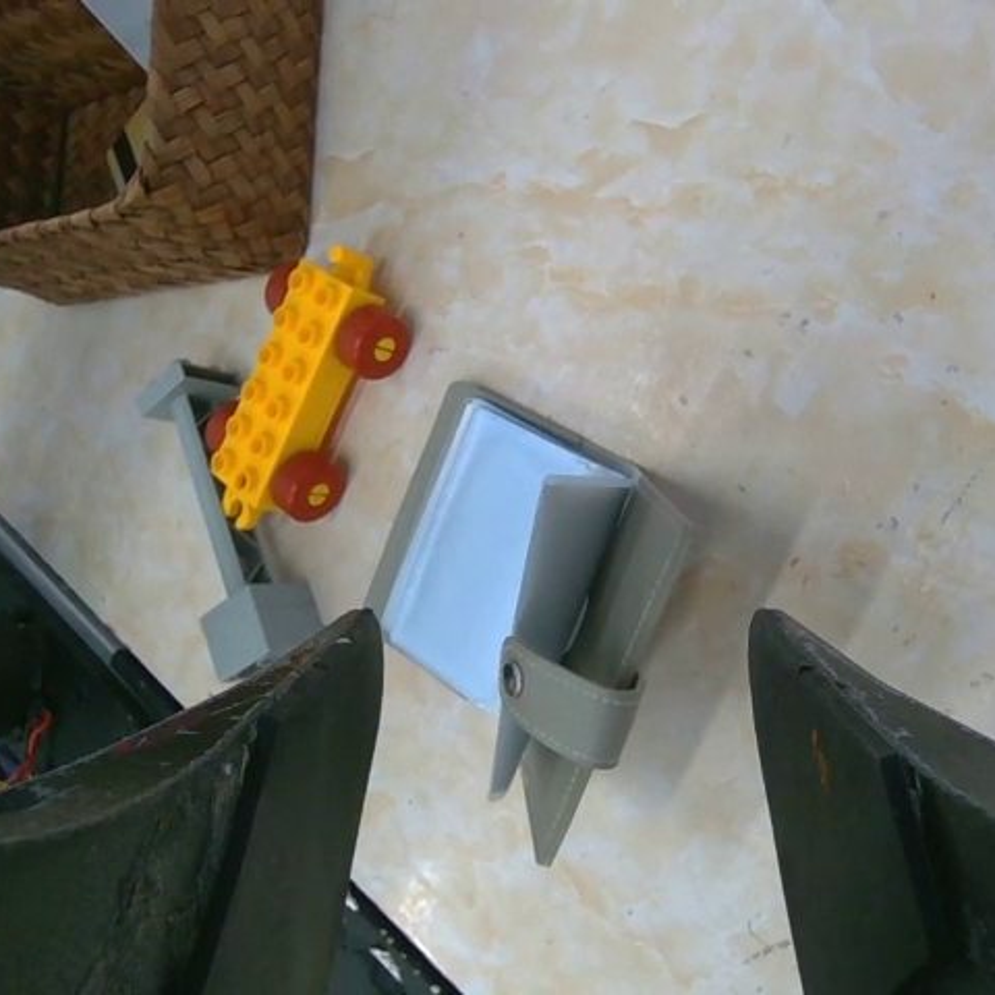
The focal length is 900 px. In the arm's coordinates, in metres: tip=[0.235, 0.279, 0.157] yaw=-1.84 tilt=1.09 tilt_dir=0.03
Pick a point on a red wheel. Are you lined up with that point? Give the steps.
Red wheel: at (372, 330)
Where the gripper would land if lowered straight down: (804, 627)
Error right in the picture ≈ -0.153 m
Error up in the picture ≈ 0.111 m
Picture right, in the arm's axes = (cos(yaw), sin(yaw)) = (cos(-1.84), sin(-1.84)) = (-0.266, -0.964)
Picture up, in the arm's axes = (-sin(yaw), cos(yaw)) = (0.964, -0.266)
Move = error right · picture right + error up · picture up = -0.153 · (-0.266, -0.964) + 0.111 · (0.964, -0.266) = (0.148, 0.118) m
Goal = tip + move = (0.235, 0.279) + (0.148, 0.118) = (0.383, 0.397) m
Length of the move = √(0.148² + 0.118²) = 0.189 m
Lined up (within 0.02 m)? 0.189 ≥ 0.02, so no
